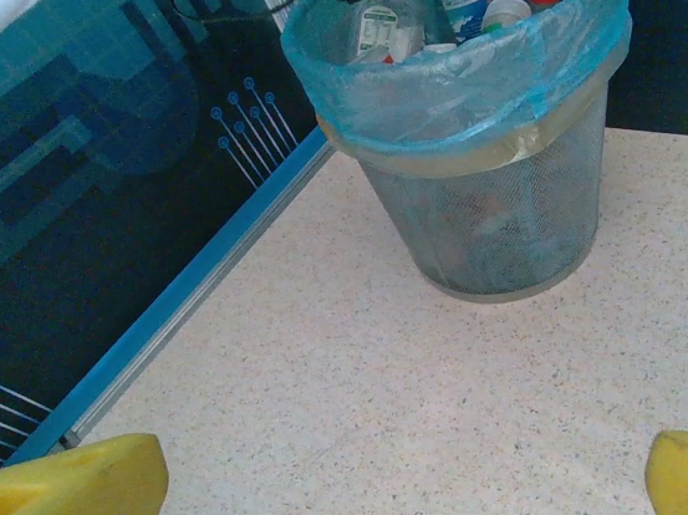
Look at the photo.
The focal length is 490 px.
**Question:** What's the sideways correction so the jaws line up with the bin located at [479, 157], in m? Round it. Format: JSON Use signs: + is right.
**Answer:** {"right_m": 0.05}

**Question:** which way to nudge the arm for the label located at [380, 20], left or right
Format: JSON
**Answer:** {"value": "left"}

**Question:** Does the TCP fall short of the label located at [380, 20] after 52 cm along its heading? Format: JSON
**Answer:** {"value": false}

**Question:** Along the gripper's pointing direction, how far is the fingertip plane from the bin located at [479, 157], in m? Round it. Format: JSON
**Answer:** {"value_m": 0.26}

